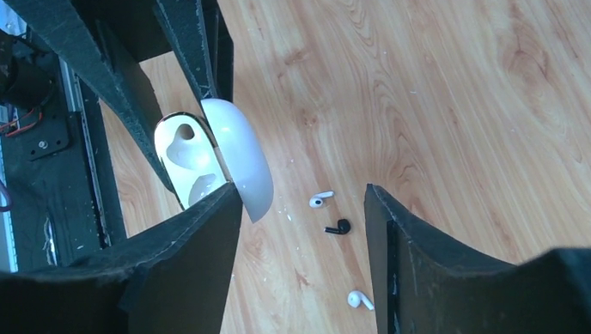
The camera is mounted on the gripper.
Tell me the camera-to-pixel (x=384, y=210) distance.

Somewhere near 4.3 inches.

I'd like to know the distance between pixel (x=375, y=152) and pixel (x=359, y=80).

3.8 inches or so.

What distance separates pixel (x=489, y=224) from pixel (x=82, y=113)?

About 21.9 inches, straight-line.

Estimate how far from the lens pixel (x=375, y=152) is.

Roughly 17.7 inches from the viewpoint.

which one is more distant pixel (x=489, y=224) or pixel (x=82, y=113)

Pixel (x=82, y=113) is further away.

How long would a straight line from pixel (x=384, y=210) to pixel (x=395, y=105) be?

Around 14.6 inches.

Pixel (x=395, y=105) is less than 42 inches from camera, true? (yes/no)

Yes

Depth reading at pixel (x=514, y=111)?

That's 16.8 inches.

